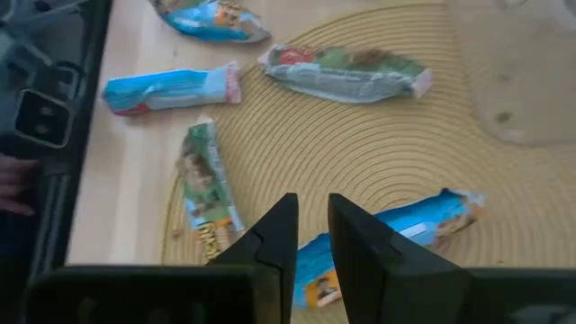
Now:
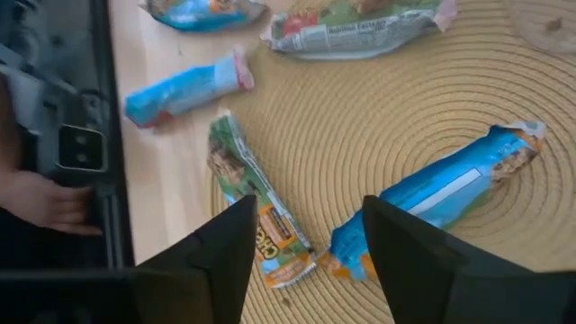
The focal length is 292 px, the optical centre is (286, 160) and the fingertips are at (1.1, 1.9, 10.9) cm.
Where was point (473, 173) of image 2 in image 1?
[421, 226]
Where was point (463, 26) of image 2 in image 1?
[434, 97]
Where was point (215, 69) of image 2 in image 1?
[207, 77]
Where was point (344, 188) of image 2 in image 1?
[304, 216]
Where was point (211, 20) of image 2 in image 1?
[213, 31]
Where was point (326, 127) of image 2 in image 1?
[299, 155]
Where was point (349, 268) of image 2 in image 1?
[293, 294]
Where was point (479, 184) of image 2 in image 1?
[424, 237]
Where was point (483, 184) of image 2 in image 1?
[428, 237]
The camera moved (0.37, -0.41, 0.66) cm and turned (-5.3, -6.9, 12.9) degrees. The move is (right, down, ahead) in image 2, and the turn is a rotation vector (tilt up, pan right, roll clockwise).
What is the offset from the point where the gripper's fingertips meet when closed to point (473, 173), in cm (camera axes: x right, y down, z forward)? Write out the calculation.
In image 1: (421, 226)
Lens distortion: small
Without the rotation = (421, 226) rotated by (5.3, 6.9, -12.9) degrees = (473, 164)
Parallax in y = 164 - 173 = -9 px, too small to triangulate
Depth: about 14.0 cm
Right of the camera = (x - centre x) * depth / focal length = (473 - 286) * 14.0 / 292 = 9.0 cm
Down from the camera = (y - centre y) * depth / focal length = (173 - 160) * 14.0 / 292 = 0.6 cm
From the fingertips = (right, down, depth) - fingertips = (9.0, 0.6, 14.0) - (1.1, 1.9, 10.9) = (7.9, -1.3, 3.1) cm
Between the fingers? no
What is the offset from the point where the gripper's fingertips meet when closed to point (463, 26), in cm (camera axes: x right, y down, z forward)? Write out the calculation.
In image 1: (434, 97)
Lens distortion: small
Without the rotation = (434, 97) rotated by (5.3, 6.9, -12.9) degrees = (463, 23)
Parallax in y = 23 - 26 = -3 px, too small to triangulate
Depth: about 17.7 cm
Right of the camera: about 10.9 cm
Down from the camera: about -8.3 cm
From the fingertips = (right, down, depth) - fingertips = (10.9, -8.3, 17.7) - (1.1, 1.9, 10.9) = (9.8, -10.2, 6.8) cm
Between the fingers? no
